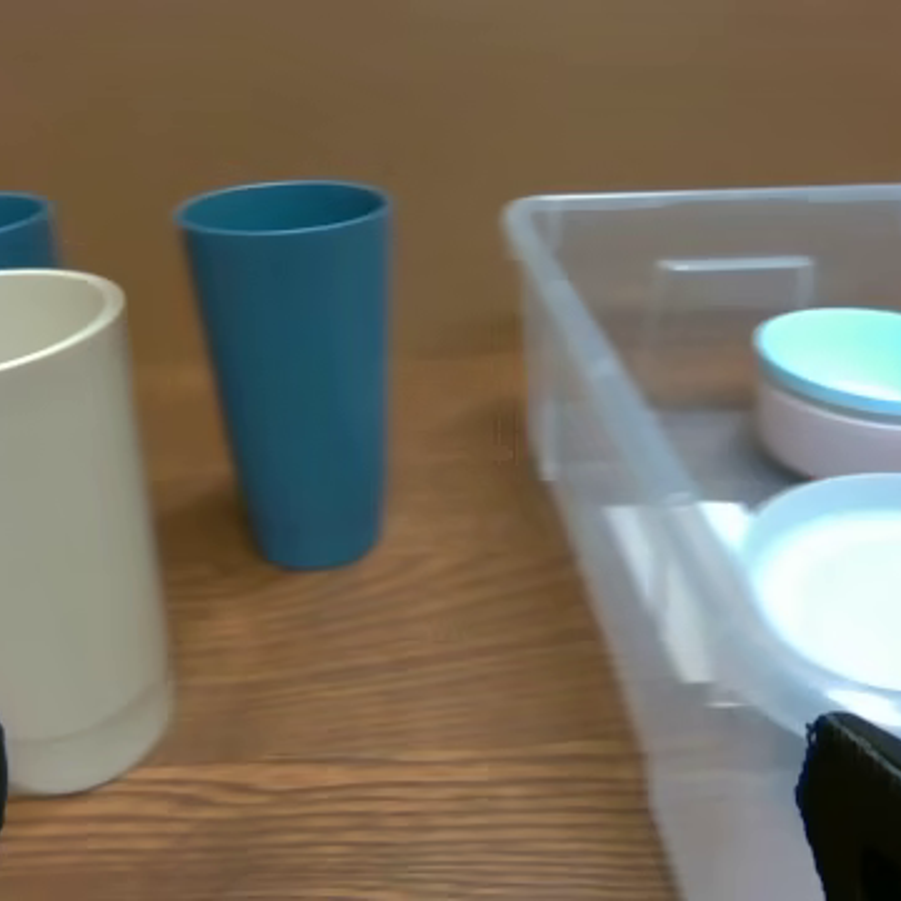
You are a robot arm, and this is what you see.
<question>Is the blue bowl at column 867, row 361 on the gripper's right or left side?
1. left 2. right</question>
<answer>2.</answer>
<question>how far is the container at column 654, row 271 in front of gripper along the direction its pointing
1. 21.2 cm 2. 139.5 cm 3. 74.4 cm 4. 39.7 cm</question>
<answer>4.</answer>
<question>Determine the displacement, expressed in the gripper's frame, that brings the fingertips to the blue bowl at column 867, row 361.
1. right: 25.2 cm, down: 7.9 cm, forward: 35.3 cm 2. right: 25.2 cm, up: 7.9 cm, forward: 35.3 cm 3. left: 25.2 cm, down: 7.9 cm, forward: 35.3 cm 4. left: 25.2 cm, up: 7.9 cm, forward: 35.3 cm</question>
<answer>1.</answer>
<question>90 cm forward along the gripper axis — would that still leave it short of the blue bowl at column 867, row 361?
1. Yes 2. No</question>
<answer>2.</answer>
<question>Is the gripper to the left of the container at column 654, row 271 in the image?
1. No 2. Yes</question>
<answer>2.</answer>
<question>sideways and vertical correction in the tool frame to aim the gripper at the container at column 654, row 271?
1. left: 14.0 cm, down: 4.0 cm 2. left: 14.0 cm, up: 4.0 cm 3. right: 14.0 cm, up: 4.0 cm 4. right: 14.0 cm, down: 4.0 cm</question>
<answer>4.</answer>
